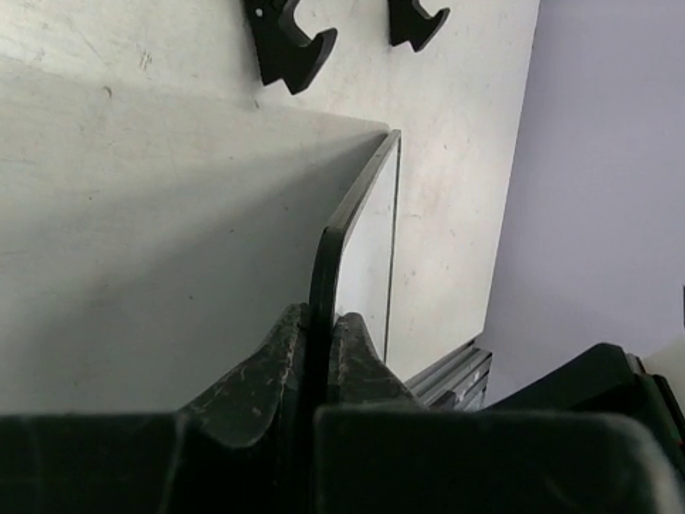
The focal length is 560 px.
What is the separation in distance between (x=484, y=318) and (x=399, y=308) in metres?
0.346

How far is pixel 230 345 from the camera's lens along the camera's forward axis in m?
0.272

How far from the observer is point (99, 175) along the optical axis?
0.618 feet

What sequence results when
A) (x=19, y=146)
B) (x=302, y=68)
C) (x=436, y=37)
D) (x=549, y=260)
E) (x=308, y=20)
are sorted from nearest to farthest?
1. (x=19, y=146)
2. (x=302, y=68)
3. (x=308, y=20)
4. (x=436, y=37)
5. (x=549, y=260)

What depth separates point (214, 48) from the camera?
0.738ft

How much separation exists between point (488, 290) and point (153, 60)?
64.6cm

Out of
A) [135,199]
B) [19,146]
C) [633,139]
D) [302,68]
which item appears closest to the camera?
[19,146]

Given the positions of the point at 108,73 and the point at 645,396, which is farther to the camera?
the point at 645,396

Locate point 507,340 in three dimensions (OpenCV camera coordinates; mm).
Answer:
(249, 126, 840)

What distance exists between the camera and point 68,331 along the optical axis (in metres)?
0.190

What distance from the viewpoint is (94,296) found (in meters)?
0.196

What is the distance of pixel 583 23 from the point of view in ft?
2.482

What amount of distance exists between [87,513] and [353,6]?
32.5cm

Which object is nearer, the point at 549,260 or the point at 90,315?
the point at 90,315

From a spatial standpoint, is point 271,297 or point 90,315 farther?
point 271,297

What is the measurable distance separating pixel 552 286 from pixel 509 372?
148 millimetres

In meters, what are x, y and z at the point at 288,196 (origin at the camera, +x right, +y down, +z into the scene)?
(-0.028, -0.032, 0.293)

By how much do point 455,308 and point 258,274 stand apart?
1.296 ft

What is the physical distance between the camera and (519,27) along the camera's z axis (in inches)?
25.92

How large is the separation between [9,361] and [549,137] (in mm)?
761

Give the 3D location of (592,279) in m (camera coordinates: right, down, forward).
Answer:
(0.351, 0.031, 0.778)

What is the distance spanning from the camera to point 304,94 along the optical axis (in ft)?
0.943

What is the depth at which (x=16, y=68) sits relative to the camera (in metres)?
0.158
